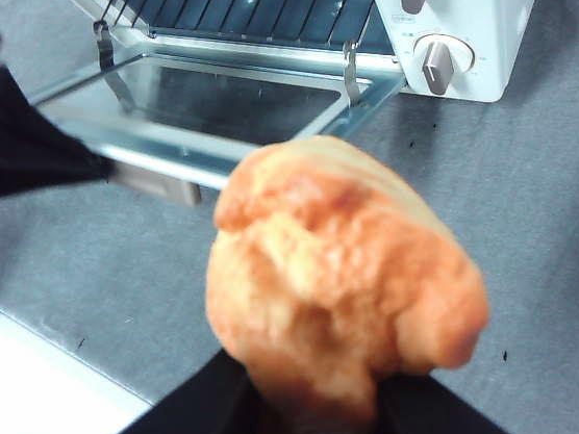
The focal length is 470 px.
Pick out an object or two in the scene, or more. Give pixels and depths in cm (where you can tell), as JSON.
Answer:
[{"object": "wire rack", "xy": [258, 4]}, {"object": "bread", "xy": [331, 270], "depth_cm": 7.6}]

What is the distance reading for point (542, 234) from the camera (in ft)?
0.98

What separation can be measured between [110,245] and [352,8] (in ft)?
1.02

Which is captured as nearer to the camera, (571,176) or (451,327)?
(451,327)

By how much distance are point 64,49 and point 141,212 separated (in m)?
0.29

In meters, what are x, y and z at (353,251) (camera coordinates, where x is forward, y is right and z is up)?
(0.076, 0.010, -0.006)

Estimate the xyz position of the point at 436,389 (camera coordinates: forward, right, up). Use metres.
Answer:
(0.079, 0.025, -0.029)

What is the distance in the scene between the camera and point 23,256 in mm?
505

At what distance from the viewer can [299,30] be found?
41.9 centimetres

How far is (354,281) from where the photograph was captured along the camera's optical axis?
0.07 m

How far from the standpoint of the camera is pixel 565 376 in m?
0.27

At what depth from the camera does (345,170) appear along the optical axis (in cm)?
8.6

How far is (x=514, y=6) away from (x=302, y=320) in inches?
10.30

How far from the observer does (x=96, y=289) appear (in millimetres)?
447

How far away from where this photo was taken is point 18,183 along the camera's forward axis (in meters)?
0.27

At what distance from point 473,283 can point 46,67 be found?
2.153 ft

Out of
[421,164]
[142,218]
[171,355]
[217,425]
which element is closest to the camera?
[217,425]

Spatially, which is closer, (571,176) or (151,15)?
(571,176)
